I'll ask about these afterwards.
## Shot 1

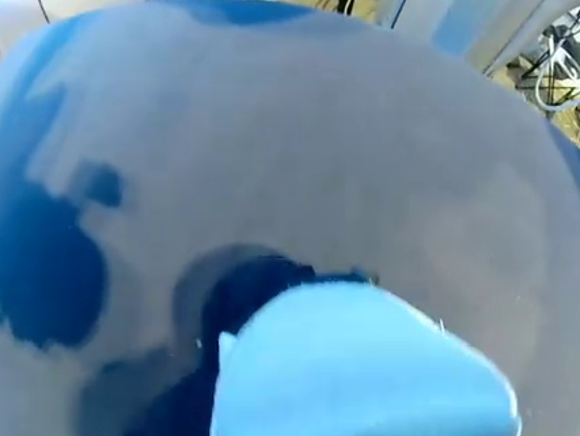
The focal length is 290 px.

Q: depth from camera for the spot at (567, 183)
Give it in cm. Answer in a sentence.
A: The range from the camera to the spot at (567, 183) is 18.2 centimetres.
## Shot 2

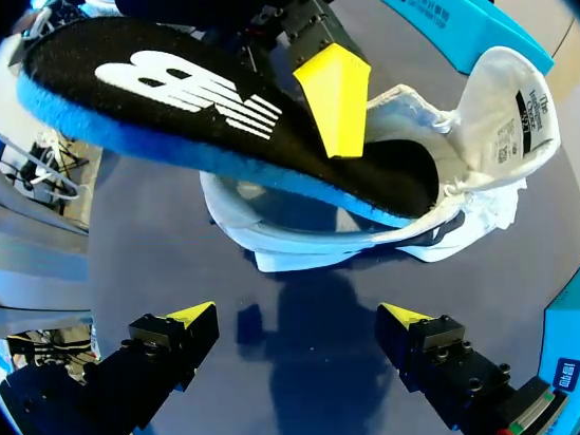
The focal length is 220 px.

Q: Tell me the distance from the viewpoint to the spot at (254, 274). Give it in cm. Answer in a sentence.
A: Along the camera's viewing axis, the spot at (254, 274) is 19.4 centimetres out.
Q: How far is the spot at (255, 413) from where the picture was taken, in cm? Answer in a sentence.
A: The range from the camera to the spot at (255, 413) is 15.6 centimetres.
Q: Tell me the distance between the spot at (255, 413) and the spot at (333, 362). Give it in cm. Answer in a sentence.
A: Going straight from the spot at (255, 413) to the spot at (333, 362) covers 10.0 centimetres.
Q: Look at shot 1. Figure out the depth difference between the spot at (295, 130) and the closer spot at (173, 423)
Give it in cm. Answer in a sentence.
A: Relative to the camera, the spot at (295, 130) is deeper than the spot at (173, 423) by 6.4 centimetres.
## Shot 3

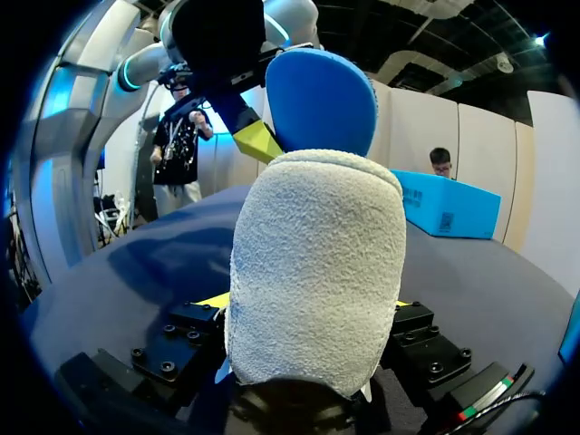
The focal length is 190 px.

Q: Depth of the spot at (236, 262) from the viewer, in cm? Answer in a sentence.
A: The distance between the lens and the spot at (236, 262) is 6.3 centimetres.
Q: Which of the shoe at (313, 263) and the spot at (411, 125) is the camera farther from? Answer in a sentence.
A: Comparing the spot at (411, 125) and the shoe at (313, 263), the more distant object is the spot at (411, 125).
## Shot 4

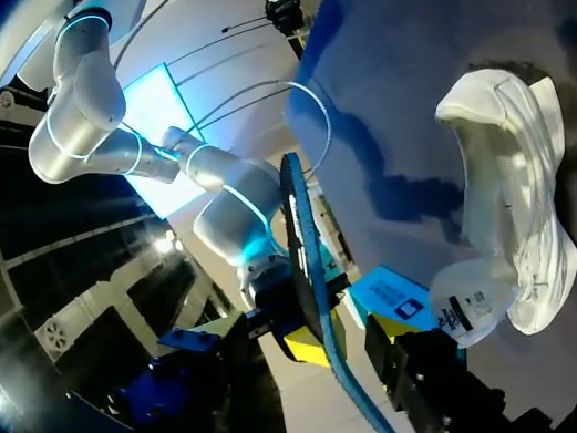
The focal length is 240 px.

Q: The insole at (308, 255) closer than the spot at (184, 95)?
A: yep
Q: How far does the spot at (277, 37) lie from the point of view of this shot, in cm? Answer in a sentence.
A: The range from the camera to the spot at (277, 37) is 183.8 centimetres.
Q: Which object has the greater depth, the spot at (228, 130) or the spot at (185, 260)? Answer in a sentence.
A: From the camera's viewpoint, the farther of the spot at (228, 130) and the spot at (185, 260) is the spot at (185, 260).
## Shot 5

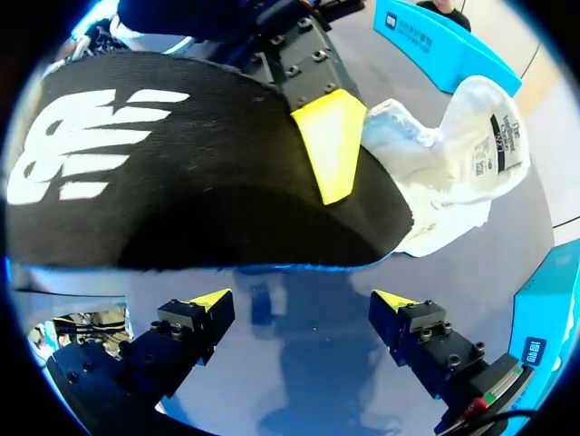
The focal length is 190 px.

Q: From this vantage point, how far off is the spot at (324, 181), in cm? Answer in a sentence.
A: The spot at (324, 181) has a depth from the camera of 6.4 centimetres.
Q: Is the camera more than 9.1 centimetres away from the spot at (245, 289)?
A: yep
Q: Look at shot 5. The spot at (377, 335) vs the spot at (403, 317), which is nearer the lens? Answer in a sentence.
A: Of the spot at (377, 335) and the spot at (403, 317), the lower depth value goes to the spot at (403, 317).
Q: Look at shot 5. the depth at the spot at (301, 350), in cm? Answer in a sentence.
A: By my estimate, the spot at (301, 350) is 17.1 centimetres from the camera.
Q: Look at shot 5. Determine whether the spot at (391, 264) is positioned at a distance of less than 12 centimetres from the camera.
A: nope
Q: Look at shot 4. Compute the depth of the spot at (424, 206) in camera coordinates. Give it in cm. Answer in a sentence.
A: The estimated depth of the spot at (424, 206) from the camera is 35.9 centimetres.
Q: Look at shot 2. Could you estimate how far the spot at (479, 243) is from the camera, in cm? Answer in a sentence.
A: The spot at (479, 243) lies at roughly 17.3 centimetres from the camera.
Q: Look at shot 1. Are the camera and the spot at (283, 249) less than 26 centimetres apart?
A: yep
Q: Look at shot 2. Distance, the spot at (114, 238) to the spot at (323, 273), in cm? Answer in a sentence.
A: A string stretched from the spot at (114, 238) to the spot at (323, 273) would measure 26.5 centimetres.
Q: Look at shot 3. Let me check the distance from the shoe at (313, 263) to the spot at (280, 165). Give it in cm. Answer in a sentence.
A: The 3D distance between the shoe at (313, 263) and the spot at (280, 165) comes to 3.5 centimetres.
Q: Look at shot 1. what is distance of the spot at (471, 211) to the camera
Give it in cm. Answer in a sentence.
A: From the lens, the spot at (471, 211) is about 16.1 centimetres away.
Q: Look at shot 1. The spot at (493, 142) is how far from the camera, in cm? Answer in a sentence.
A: The depth of the spot at (493, 142) is 18.7 centimetres.
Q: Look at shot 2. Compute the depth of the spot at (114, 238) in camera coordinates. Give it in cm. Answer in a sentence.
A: The photo places the spot at (114, 238) at a depth of 22.6 centimetres.
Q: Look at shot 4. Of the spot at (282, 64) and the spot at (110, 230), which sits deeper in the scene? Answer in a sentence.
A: Ranking the spot at (282, 64) and the spot at (110, 230) by depth, the farther comes out as the spot at (110, 230).
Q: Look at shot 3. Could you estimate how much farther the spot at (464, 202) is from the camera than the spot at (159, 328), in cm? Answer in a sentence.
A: The extra depth of the spot at (464, 202) over the spot at (159, 328) is 24.3 centimetres.
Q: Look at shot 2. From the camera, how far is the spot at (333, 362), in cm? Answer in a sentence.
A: The range from the camera to the spot at (333, 362) is 16.5 centimetres.
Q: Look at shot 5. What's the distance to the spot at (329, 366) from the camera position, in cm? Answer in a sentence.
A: In camera coordinates, the spot at (329, 366) has a depth of 16.4 centimetres.
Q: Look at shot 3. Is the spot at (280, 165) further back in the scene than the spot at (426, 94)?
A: nope
